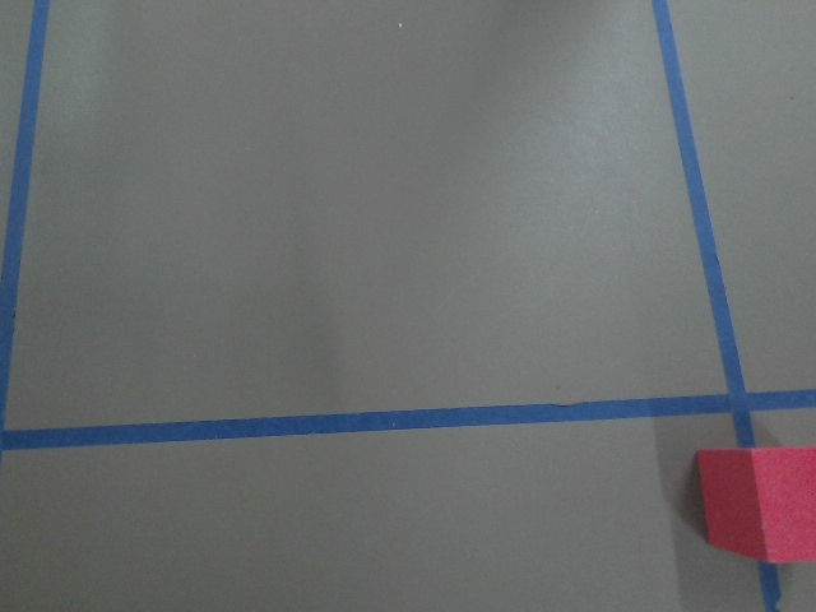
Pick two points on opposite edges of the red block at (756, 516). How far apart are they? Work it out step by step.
True size ≈ 4.9 cm
Opposite edges: (756, 449), (756, 557)
Apparent size = 557 - 449 = 108 px
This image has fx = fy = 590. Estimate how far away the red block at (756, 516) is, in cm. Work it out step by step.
Depth = focal length × true size / apparent size = 590 × 4.9 / 108 = 26.8 cm
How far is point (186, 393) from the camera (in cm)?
32.2
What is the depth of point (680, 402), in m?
0.324
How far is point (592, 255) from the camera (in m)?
0.343
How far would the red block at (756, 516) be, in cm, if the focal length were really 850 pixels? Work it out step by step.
Depth = focal length × true size / apparent size = 850 × 4.9 / 108 = 38.6 cm
